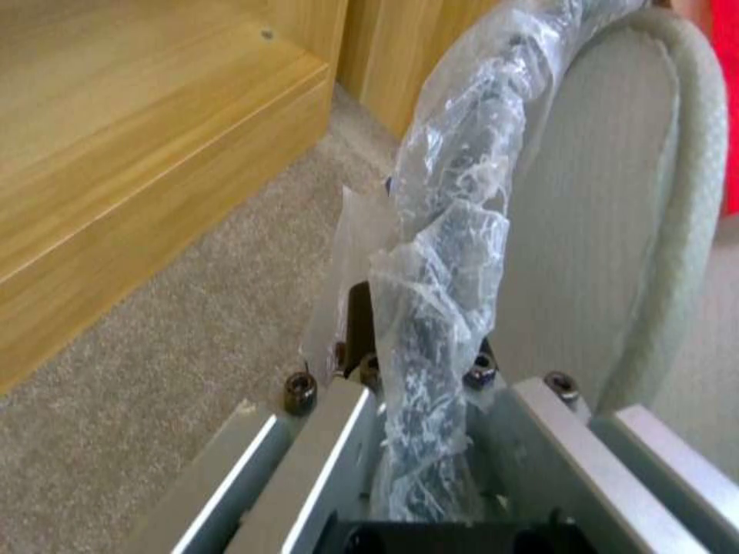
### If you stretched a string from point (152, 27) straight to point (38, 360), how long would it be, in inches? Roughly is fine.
Approximately 10 inches.

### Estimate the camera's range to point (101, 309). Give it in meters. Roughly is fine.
Depth: 0.33 meters.

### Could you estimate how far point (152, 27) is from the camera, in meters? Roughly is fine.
0.39 meters from the camera.

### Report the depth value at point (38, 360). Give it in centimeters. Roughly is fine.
Looks like 30 centimeters.

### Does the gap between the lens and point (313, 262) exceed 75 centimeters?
no

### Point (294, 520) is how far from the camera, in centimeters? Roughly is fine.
Point (294, 520) sits about 6 centimeters away.

